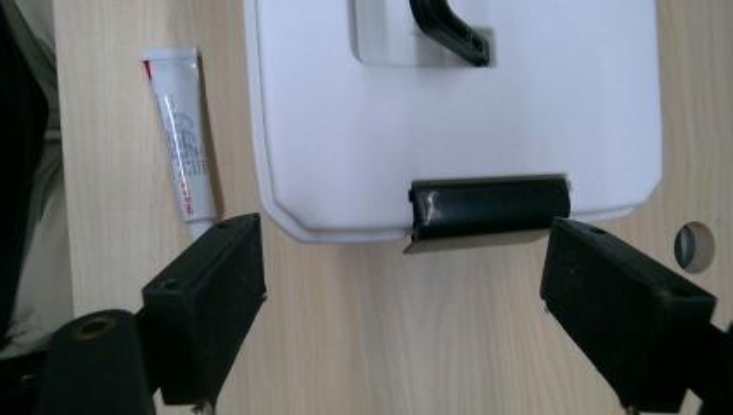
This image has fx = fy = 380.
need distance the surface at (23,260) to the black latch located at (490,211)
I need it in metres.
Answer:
0.36 m
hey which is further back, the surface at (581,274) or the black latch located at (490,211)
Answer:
the black latch located at (490,211)
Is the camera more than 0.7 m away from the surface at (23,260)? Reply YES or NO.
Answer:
NO
